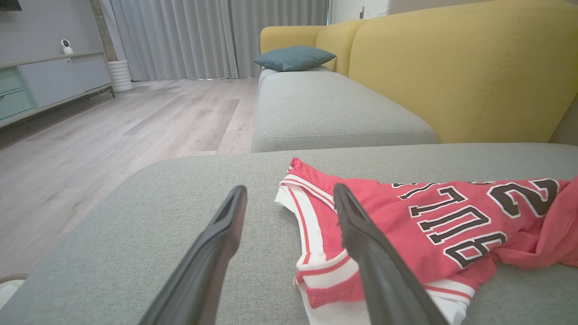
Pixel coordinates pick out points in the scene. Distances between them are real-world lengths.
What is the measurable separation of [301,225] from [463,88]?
0.654 m

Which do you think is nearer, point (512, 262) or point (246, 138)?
point (512, 262)

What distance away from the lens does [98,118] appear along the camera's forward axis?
184.2 centimetres

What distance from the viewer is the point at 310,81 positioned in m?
1.129

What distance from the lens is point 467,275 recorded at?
0.189 m

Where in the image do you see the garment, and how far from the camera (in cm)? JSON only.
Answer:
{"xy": [405, 229], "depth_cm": 22.1}

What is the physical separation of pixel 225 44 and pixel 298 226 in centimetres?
364.7

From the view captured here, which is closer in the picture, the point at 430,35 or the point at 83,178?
the point at 430,35

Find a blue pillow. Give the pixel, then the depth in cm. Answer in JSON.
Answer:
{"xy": [294, 57], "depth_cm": 156.5}

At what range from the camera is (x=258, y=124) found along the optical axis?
0.722m

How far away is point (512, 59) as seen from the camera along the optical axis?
493mm

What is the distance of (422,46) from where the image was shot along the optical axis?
75.7 cm

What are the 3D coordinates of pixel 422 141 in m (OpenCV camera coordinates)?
(0.392, -0.089, 0.640)

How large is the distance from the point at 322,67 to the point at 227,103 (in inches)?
38.60

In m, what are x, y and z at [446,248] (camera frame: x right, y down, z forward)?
(0.147, 0.071, 0.201)

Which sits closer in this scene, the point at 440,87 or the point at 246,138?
the point at 440,87

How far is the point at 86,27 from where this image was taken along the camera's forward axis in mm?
2394

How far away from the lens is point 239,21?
3.089 meters

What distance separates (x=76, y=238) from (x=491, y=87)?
88.1 cm
